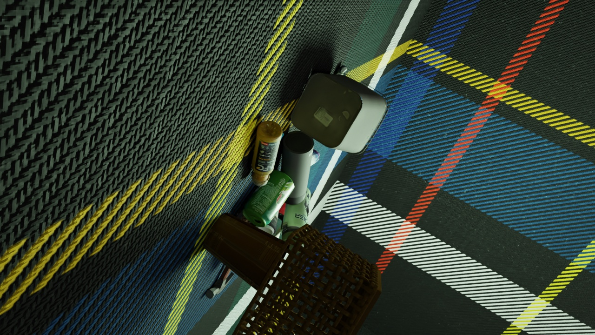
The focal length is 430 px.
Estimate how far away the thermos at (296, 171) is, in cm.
121.3
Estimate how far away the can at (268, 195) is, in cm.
114.8
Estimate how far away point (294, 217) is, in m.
1.252
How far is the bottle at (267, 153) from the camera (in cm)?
95.0
